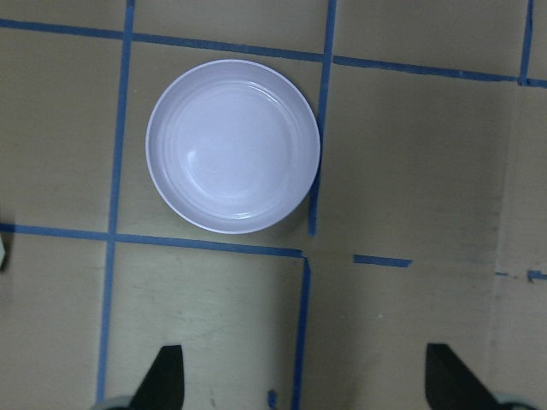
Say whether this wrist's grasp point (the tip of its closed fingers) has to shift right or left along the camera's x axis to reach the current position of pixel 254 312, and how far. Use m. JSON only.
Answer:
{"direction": "left", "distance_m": 0.041}

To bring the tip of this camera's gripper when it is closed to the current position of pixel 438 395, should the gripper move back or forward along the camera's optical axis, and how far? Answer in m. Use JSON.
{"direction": "back", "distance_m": 0.024}

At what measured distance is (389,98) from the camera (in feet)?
1.605

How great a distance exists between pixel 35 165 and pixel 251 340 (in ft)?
1.113

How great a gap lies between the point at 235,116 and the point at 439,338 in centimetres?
38.1

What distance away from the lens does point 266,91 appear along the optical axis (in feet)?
1.552

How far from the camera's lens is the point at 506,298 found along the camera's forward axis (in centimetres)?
50.7

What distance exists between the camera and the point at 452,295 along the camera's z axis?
1.652 feet

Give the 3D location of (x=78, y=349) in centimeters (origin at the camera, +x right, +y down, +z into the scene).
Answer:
(-24.6, 18.0, 48.8)

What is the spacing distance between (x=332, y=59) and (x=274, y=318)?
329mm

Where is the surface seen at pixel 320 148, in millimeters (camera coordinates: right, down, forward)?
(53, -70, 488)

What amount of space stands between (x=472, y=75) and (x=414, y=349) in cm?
35.4

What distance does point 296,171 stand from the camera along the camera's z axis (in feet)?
1.570

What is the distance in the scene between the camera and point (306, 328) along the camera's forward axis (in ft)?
1.633

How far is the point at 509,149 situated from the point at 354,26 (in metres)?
0.249

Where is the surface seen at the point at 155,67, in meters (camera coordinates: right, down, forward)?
(-0.146, -0.165, 0.476)

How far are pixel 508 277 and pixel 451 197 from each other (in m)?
0.128

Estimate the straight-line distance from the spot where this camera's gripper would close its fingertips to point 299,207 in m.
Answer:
0.335

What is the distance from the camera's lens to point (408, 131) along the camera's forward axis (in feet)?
1.614

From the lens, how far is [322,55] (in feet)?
1.586

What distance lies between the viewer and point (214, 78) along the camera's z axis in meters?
0.464

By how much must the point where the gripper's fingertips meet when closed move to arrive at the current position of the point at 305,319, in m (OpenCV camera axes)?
(0.024, 0.086, 0.337)
